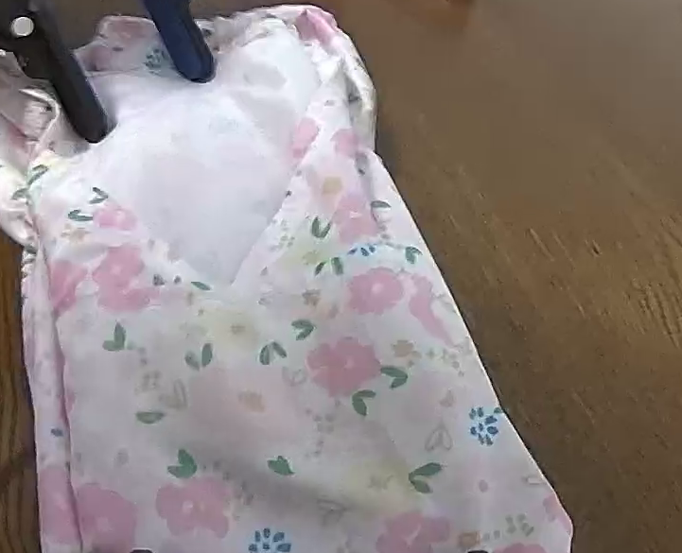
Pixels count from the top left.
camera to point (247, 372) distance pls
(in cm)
17.7
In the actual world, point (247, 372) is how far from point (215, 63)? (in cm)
14.5
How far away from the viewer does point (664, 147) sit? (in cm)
34.7
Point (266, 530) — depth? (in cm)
15.7
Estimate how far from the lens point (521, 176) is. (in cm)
29.7
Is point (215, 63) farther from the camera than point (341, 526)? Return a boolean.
true
